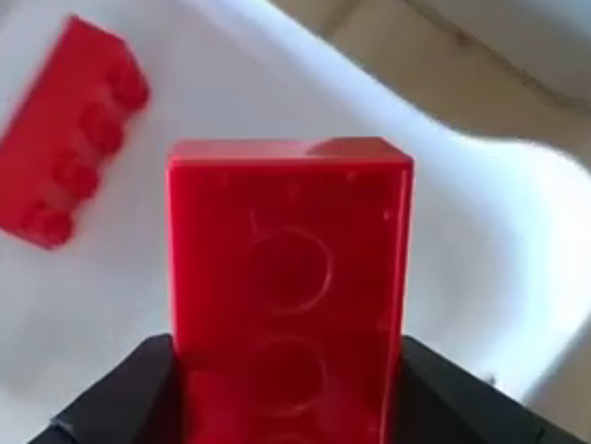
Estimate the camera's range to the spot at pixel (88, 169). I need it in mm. Looks like 202 mm.
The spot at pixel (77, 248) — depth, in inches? Depth: 8.4 in.
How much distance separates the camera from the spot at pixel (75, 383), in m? That's 0.206 m.
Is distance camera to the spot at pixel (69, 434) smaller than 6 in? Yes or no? Yes.
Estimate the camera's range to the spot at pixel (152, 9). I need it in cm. The depth is 22.4 cm.
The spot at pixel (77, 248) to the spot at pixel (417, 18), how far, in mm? It comes to 131 mm.
